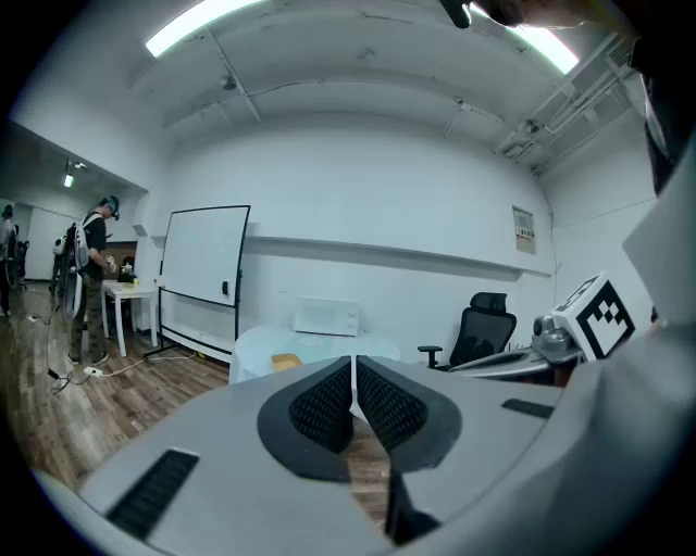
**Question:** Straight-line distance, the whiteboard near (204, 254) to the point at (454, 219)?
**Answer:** approx 2.3 m

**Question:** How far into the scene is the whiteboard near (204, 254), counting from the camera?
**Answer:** It's 1.2 m away.

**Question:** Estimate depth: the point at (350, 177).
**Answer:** Maybe 1.4 m.

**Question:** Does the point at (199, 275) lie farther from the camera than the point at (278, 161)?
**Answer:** No.

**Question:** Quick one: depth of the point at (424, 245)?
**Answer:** That's 1.3 m.

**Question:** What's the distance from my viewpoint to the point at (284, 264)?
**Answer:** I'd estimate 1.5 m.

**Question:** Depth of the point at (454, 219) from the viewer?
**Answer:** Roughly 1.3 m from the viewpoint.

